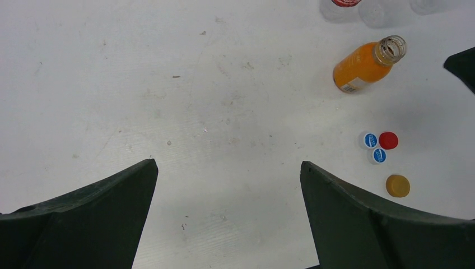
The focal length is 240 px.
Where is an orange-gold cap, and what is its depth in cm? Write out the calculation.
Position in the image: (398, 186)
Edge pixels: (397, 175), (397, 196)
Size in the image = 196 − 175 = 21 px
Real size ≈ 3.8 cm
Distance from the camera = focal length × real size / size in the image = 240 × 3.8 / 21 = 43.4 cm
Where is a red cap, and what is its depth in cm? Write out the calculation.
Position in the image: (388, 137)
Edge pixels: (379, 140), (397, 140)
Size in the image = 397 − 379 = 18 px
Real size ≈ 3.4 cm
Distance from the camera = focal length × real size / size in the image = 240 × 3.4 / 18 = 45.3 cm
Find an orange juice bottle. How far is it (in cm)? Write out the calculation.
Position in the image: (367, 65)
Edge pixels: (361, 46), (379, 79)
Size in the image = √((379 − 361)² + (79 − 46)²) = 38 px
Real size ≈ 5.9 cm
Distance from the camera = focal length × real size / size in the image = 240 × 5.9 / 38 = 37.3 cm
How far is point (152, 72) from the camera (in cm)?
39.4
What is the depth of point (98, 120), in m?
0.370
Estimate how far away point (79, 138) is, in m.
0.362
